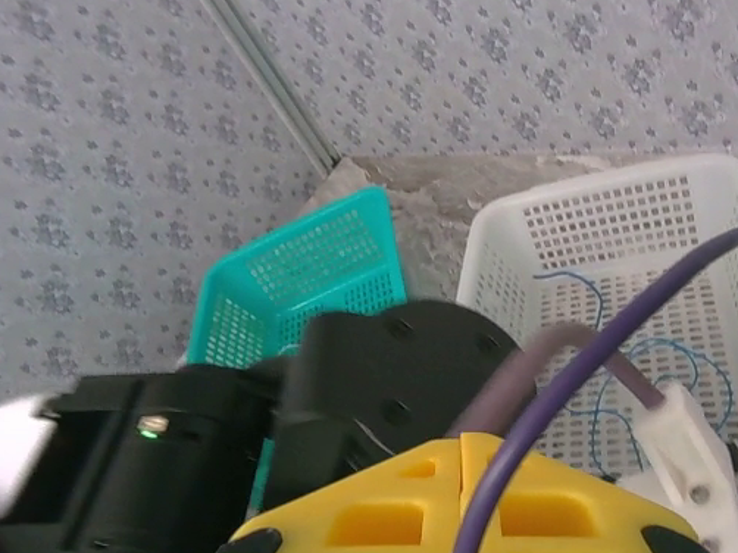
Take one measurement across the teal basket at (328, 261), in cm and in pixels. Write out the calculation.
Real span ≈ 26.0 cm
Opposite edges: (191, 332), (394, 240)
Apparent span = sqrt((394 - 191)^2 + (332 - 240)^2) = 223 px
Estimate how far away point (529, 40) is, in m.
0.71
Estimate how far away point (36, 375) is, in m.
0.73
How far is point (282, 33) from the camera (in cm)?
89.8
